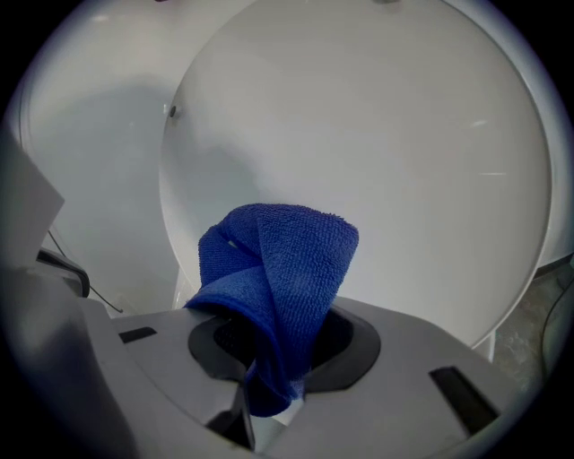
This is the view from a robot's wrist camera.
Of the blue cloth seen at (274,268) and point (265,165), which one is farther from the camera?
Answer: Point (265,165)
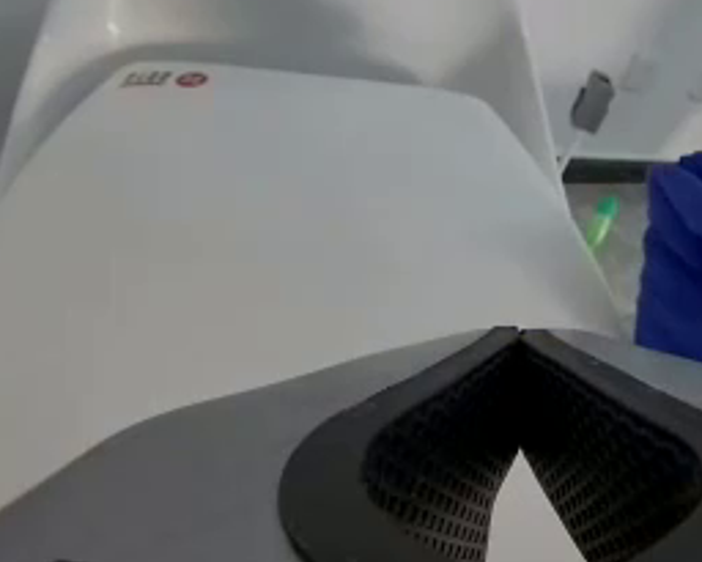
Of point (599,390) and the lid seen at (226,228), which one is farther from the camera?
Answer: The lid seen at (226,228)
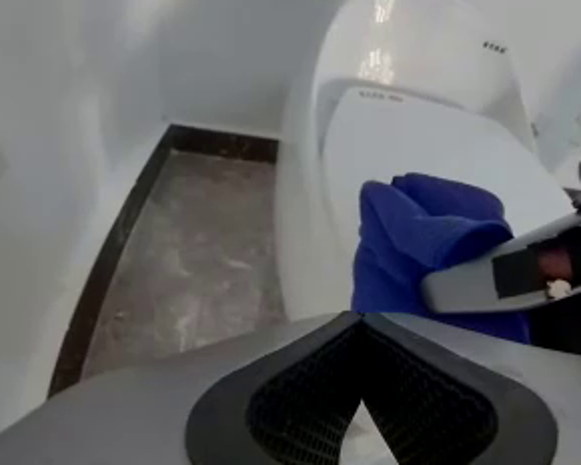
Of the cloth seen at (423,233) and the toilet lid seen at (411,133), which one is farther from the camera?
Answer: The toilet lid
